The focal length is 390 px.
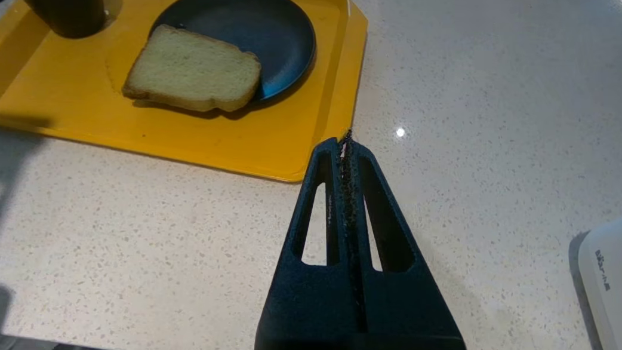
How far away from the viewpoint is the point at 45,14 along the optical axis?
0.442 m

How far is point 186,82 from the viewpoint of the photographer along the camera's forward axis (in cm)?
41.2

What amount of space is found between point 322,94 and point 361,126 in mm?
61

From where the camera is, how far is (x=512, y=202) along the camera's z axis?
40.4cm

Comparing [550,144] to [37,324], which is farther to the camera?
[550,144]

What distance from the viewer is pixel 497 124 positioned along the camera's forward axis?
17.66 inches

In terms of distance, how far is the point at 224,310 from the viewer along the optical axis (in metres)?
0.337

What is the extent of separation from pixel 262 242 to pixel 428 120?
0.759ft

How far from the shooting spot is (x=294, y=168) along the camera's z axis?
403 millimetres

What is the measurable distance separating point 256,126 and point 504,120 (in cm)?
28.6

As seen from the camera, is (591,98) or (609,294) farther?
(591,98)

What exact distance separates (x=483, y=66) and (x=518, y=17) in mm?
117

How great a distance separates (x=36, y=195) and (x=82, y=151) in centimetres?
6.1

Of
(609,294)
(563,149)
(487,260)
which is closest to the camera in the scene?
(609,294)

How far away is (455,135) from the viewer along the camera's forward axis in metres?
0.437

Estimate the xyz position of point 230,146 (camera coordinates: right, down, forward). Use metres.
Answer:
(-0.086, -0.031, 0.412)

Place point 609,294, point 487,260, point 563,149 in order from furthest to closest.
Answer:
point 563,149, point 487,260, point 609,294

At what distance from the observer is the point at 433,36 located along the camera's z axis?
499mm

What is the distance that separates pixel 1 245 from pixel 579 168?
597mm

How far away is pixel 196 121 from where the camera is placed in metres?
0.425

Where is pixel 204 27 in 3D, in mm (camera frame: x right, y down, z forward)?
(-135, -187, 485)

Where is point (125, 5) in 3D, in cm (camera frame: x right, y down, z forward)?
(-24.7, -22.6, 50.5)

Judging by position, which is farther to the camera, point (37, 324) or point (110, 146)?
point (110, 146)
